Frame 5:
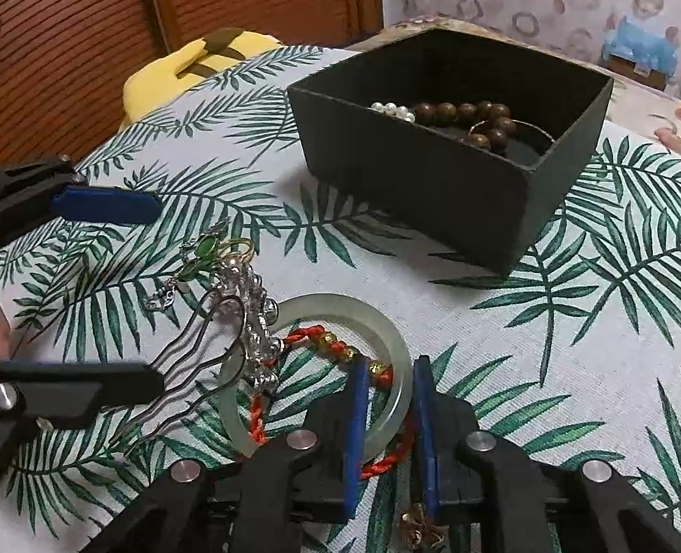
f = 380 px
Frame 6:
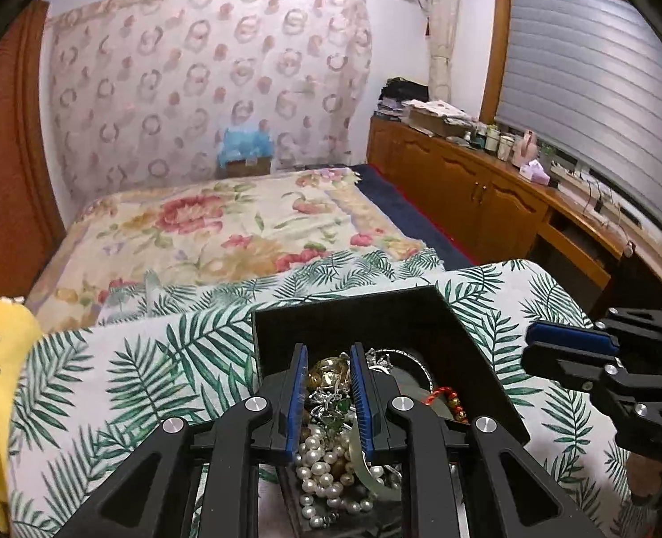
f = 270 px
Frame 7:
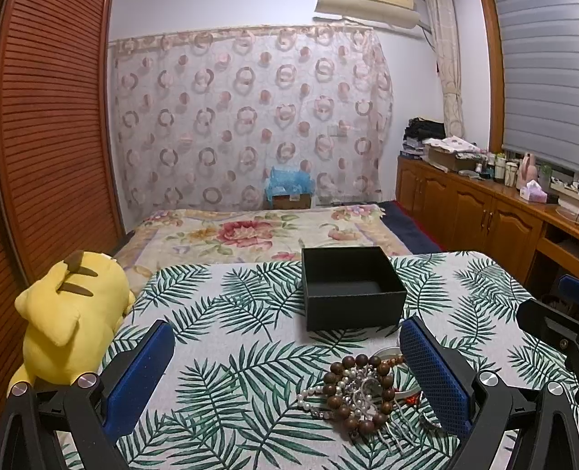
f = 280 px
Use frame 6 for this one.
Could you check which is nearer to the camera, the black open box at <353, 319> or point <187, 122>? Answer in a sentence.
Of the black open box at <353, 319> and point <187, 122>, nearest the camera position is the black open box at <353, 319>.
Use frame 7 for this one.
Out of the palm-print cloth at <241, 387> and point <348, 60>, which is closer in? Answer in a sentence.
In the comparison between the palm-print cloth at <241, 387> and point <348, 60>, the closer to the camera is the palm-print cloth at <241, 387>.
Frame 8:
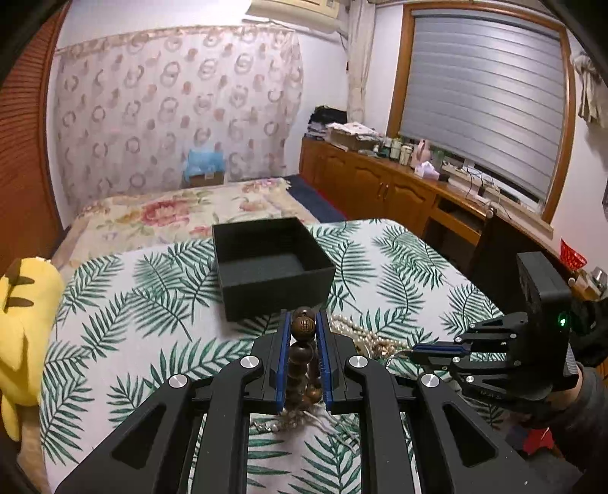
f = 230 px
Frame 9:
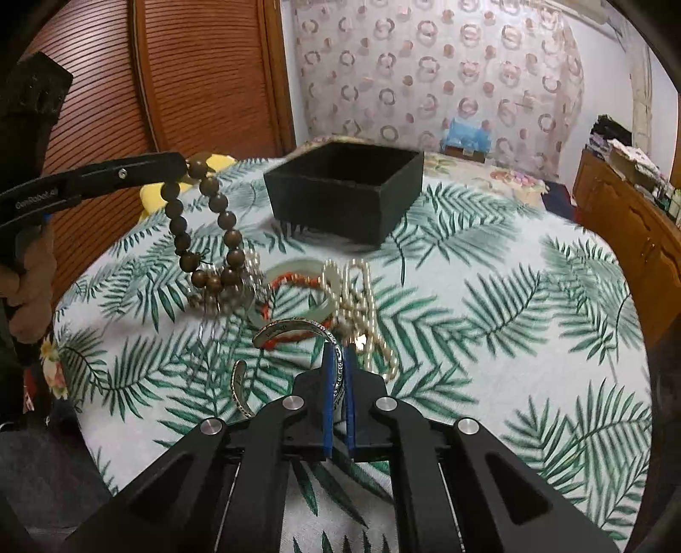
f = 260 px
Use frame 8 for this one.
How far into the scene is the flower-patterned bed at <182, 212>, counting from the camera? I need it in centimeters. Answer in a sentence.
In camera coordinates, the flower-patterned bed at <182, 212> has a depth of 103.8 centimeters.
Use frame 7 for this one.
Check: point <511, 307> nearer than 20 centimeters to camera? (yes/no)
No.
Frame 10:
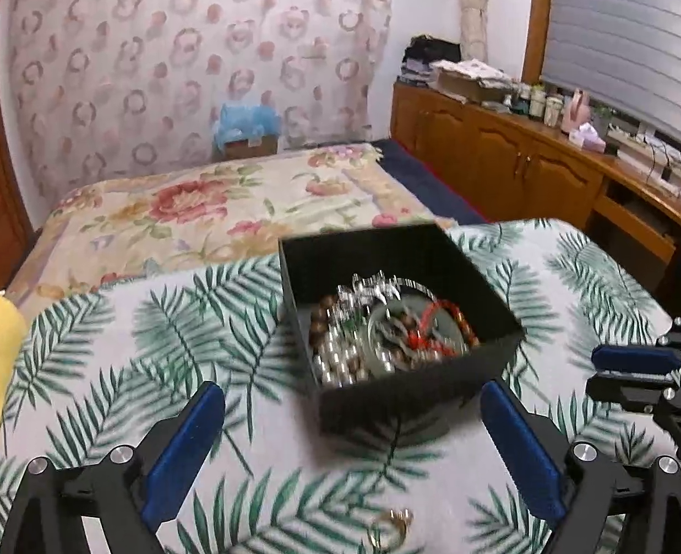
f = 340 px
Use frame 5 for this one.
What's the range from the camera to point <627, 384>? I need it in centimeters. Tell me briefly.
The z-distance from the camera to point <627, 384> is 10.7 centimeters.
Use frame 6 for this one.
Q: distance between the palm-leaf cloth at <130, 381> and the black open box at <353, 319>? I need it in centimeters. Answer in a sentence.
Between the palm-leaf cloth at <130, 381> and the black open box at <353, 319>, the distance is 17.7 centimeters.
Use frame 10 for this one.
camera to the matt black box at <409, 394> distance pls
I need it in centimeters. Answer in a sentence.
The matt black box at <409, 394> has a depth from the camera of 17.7 centimeters.
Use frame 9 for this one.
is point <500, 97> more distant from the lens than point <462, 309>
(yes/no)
Yes.
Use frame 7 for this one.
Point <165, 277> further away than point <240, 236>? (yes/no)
No.
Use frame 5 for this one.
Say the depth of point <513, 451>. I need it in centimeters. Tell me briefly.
Looking through the camera, point <513, 451> is about 7.0 centimeters away.
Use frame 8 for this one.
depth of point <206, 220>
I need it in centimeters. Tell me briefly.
From the lens, point <206, 220> is about 100.7 centimeters away.
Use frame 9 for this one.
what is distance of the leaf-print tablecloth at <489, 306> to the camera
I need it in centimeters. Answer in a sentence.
Seen from the camera, the leaf-print tablecloth at <489, 306> lies at a depth of 17.3 centimeters.
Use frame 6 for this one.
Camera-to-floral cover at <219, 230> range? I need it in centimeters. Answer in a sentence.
The floral cover at <219, 230> is at a depth of 84.3 centimeters.
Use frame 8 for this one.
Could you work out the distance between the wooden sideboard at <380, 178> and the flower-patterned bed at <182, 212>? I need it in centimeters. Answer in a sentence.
From the wooden sideboard at <380, 178> to the flower-patterned bed at <182, 212> it is 127.5 centimeters.
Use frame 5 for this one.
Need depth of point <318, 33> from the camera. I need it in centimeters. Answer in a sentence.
The estimated depth of point <318, 33> from the camera is 106.5 centimeters.
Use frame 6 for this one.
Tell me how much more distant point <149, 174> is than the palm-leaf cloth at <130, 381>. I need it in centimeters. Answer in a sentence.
Seen from the camera, point <149, 174> lies further off than the palm-leaf cloth at <130, 381> by about 136.4 centimeters.
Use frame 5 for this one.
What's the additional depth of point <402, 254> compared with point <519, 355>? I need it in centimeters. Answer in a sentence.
Point <402, 254> sits deeper in the scene than point <519, 355>, by 3.9 centimeters.
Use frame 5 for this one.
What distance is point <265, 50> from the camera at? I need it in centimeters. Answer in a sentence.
The distance from the camera to point <265, 50> comes out to 64.2 centimeters.
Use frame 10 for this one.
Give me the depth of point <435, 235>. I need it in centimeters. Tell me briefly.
The depth of point <435, 235> is 26.4 centimeters.
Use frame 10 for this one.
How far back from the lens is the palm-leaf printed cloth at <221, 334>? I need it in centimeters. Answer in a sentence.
The range from the camera to the palm-leaf printed cloth at <221, 334> is 24.3 centimeters.
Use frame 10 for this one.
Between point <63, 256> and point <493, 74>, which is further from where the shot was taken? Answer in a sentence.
Comparing how far point <493, 74> and point <63, 256> are from the camera, the farther is point <493, 74>.
